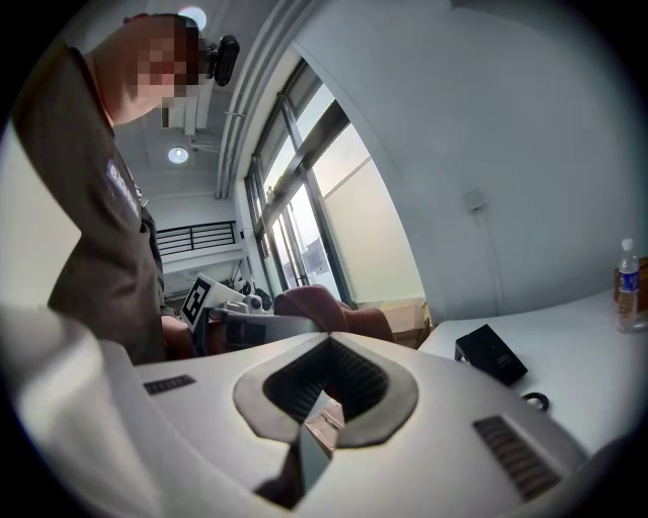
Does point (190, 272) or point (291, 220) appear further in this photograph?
point (190, 272)

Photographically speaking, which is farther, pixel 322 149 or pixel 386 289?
pixel 322 149

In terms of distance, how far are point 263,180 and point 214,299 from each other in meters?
3.57

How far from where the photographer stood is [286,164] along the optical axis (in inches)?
87.31

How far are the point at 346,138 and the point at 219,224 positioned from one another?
443.6 centimetres

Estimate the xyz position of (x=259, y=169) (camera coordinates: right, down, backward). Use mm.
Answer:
(-1513, -2026, -3022)

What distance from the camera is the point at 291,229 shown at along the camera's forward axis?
2259 millimetres

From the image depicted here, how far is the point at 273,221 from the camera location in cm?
266.3

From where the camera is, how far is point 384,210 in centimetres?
115.4

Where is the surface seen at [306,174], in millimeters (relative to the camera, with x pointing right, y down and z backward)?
(-242, -1014, -1697)

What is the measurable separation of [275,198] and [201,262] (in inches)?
125.43

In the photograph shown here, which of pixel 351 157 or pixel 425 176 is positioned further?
pixel 351 157

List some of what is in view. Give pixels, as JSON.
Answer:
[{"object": "phone", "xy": [491, 355]}]

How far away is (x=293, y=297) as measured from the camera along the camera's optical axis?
150 millimetres

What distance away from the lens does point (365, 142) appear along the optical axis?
78.7 centimetres

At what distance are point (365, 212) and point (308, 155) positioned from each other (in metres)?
1.01

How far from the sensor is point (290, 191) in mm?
2058

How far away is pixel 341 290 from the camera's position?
1.63 m
